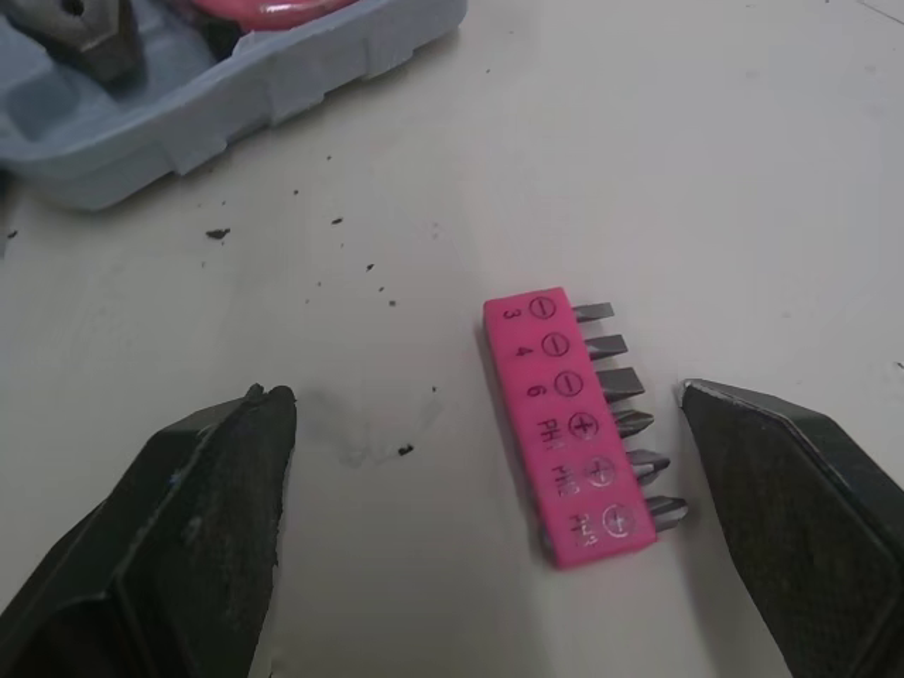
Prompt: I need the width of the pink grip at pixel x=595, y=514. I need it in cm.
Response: 1.6cm

